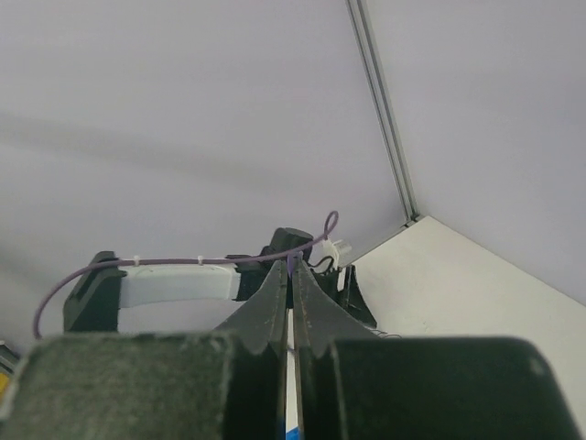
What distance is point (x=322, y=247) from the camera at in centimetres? 73.5
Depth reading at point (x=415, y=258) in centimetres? 86.3
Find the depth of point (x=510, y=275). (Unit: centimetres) 72.7
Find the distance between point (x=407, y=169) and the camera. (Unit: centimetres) 93.2
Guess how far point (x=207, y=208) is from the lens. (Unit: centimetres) 80.7
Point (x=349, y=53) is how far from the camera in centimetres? 77.5
